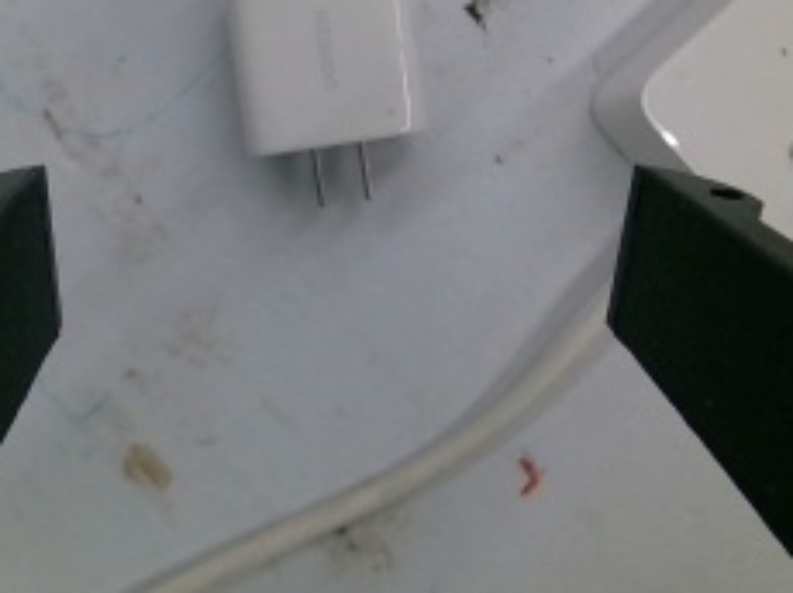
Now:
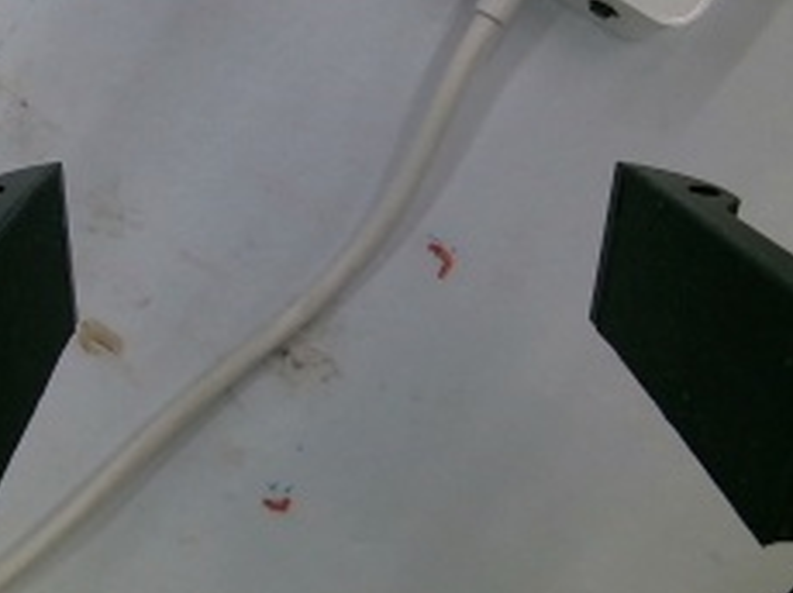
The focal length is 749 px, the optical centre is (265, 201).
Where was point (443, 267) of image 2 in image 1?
[528, 484]
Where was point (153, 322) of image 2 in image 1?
[212, 465]
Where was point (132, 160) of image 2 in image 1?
[240, 291]
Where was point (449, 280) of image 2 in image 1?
[531, 500]
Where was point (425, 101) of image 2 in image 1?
[557, 316]
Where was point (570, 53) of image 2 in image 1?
hidden
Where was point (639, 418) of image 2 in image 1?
out of view
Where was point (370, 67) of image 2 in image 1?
[512, 267]
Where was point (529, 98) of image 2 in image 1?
hidden
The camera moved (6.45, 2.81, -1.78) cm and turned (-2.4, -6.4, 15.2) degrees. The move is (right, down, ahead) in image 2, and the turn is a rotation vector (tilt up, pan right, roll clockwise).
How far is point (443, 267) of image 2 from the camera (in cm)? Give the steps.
Same point in image 1: (528, 484)
Lens distortion: small
Corrected for the turn = (528, 484) rotated by (2.4, 6.4, -15.2) degrees = (686, 370)
Shift in x = 686 - 443 = 243 px
Pixels from centre = 686 - 265 = 421 px
Depth = (focal length · move right - pixels from centre · move ahead) / shift = (749 · 6.45 - 421 · (-1.78)) / 243 = (4831.05 - (-749.38)) / 243 = 5580.43 / 243 = 23.0 cm
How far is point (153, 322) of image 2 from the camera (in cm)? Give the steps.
Same point in image 1: (212, 465)
Lens distortion: small
Corrected for the turn = (212, 465) rotated by (2.4, 6.4, -15.2) degrees = (361, 425)
Shift in x = 361 - 153 = 208 px
Pixels from centre = 361 - 265 = 96 px
Depth = (focal length · move right - pixels from centre · move ahead) / shift = (749 · 6.45 - 96 · (-1.78)) / 208 = (4831.05 - (-170.88)) / 208 = 5001.93 / 208 = 24.0 cm
